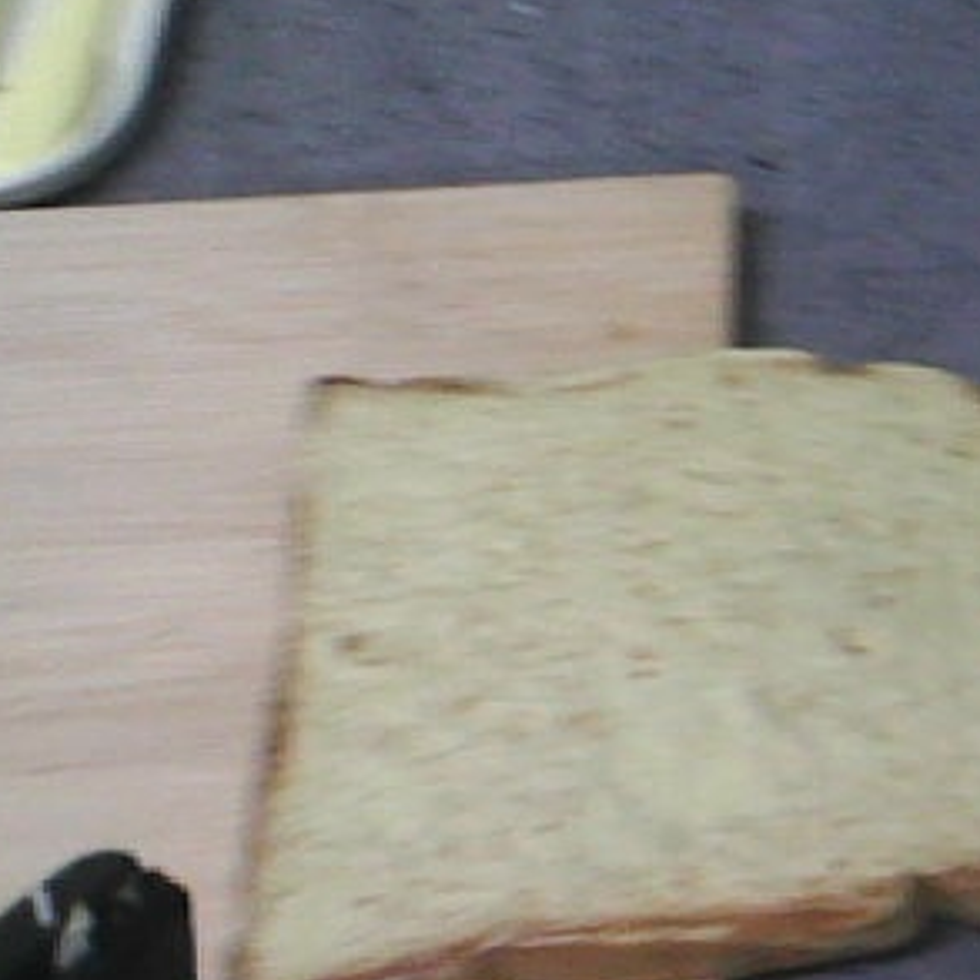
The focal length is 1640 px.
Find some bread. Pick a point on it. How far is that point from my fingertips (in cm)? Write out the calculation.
Where the fingertips would meet: pixel (737, 958), depth ≈ 11.7 cm
Bread: pixel (700, 663), depth ≈ 28.0 cm
Forward = object depth - fingertip depth = 28.0 - 11.7 = 16.3 cm
Right of the fingertips ≈ -0.2 cm
Down from the fingertips ≈ -0.5 cm
Straight-line distance = sqrt(forward^2 + right^2 + down^2) = sqrt(16.3^2 + (-0.2)^2 + (-0.5)^2) = 16.3 cm
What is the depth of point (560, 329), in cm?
33.8
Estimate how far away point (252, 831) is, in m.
0.27
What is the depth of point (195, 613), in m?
0.31
